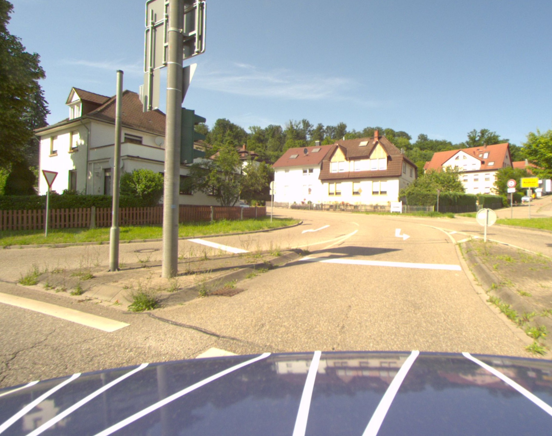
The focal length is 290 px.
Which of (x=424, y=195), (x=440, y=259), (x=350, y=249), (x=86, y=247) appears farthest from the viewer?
(x=424, y=195)

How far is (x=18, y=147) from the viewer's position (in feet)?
54.4

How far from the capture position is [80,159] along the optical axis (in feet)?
77.8

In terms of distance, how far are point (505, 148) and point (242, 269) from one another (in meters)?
72.8

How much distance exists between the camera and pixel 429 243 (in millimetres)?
11195

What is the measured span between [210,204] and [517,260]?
21.7m

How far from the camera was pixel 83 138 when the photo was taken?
23538 mm

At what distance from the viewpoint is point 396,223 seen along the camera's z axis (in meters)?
21.0

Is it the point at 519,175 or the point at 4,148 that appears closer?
the point at 4,148

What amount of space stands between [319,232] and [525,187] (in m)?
14.6

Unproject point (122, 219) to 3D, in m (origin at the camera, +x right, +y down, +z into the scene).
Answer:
(-7.57, 0.02, 16.08)

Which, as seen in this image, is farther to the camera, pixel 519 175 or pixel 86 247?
pixel 519 175

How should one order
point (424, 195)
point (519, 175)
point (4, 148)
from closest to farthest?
point (4, 148), point (424, 195), point (519, 175)

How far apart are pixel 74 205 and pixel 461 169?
230 feet

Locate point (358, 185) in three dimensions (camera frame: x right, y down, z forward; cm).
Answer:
(1175, -456, 3870)

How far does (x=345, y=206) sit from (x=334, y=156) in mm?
10014

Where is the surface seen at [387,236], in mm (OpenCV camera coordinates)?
(5689, 953, 13859)

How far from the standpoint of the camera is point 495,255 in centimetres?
777

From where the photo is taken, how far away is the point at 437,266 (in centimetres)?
730

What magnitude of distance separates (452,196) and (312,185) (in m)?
19.5

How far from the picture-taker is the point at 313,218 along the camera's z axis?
90.7ft

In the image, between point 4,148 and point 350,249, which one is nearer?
point 350,249

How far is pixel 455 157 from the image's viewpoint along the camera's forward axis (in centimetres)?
6172
